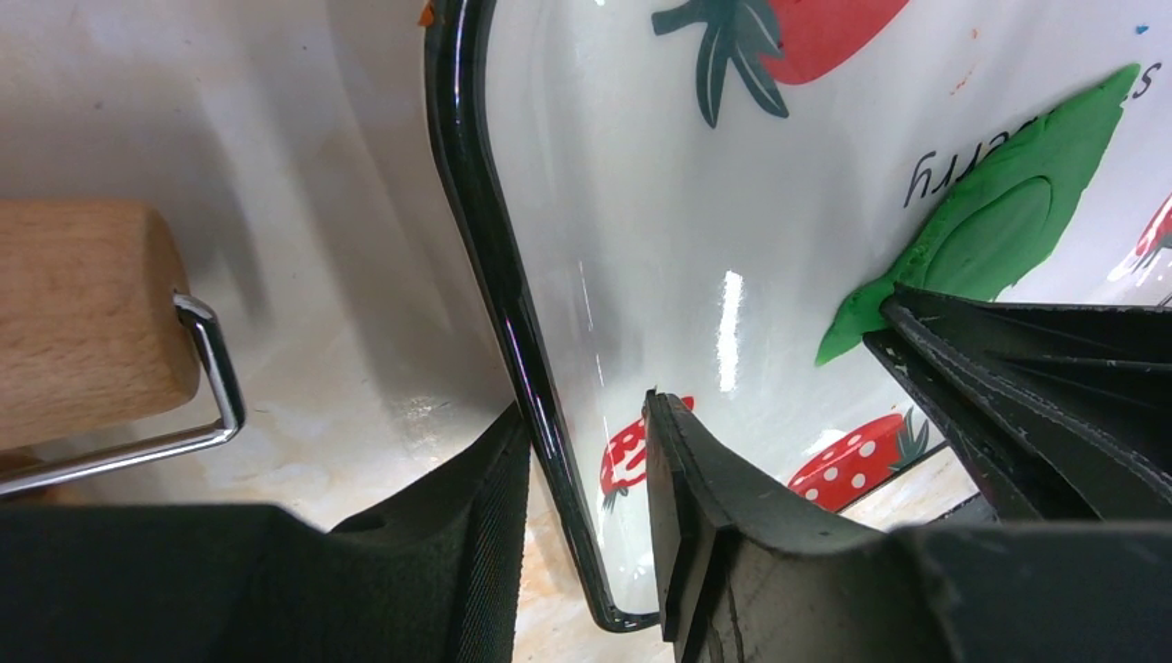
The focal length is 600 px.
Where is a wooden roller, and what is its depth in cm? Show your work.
Location: (100, 362)
Opposite edges: (100, 202), (100, 427)
Apparent size = 427 - 202 = 225 px
Physical size: about 2.7 cm
Depth = focal length * physical size / apparent size = 600 * 2.7 / 225 = 7.2 cm
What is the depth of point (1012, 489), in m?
0.15
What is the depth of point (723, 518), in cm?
7.8
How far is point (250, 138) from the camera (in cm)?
8.5
